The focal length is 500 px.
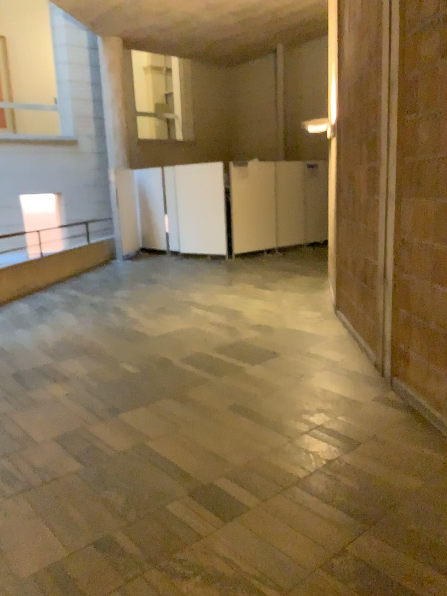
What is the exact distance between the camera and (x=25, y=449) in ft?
9.51

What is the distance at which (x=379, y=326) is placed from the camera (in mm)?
3707

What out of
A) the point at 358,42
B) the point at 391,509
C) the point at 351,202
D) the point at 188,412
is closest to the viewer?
the point at 391,509

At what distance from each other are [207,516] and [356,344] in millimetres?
2547

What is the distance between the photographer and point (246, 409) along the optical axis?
3.29 metres

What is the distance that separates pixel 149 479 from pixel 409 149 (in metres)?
2.47

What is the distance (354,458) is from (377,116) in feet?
7.76

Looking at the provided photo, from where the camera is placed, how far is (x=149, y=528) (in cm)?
219

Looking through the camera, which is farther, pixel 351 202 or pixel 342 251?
pixel 342 251

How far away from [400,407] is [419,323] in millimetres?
564

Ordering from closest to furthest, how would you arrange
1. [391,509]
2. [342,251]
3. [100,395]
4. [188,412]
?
1. [391,509]
2. [188,412]
3. [100,395]
4. [342,251]

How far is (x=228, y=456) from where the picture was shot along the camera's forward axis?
8.98 ft

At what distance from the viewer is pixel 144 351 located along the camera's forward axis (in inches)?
176

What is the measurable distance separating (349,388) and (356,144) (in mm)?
2013

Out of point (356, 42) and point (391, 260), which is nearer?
point (391, 260)

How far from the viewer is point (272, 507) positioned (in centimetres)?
229

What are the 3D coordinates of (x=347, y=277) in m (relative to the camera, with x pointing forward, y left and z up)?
(4.76, -1.19, 0.14)

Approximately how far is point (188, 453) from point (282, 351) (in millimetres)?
1752

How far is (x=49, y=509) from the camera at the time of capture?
2.34m

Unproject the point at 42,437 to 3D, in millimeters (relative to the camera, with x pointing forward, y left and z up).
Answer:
(3029, 1095, -887)

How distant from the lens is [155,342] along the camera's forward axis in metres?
4.72

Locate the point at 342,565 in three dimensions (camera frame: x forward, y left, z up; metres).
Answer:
(1.94, -0.46, -1.06)
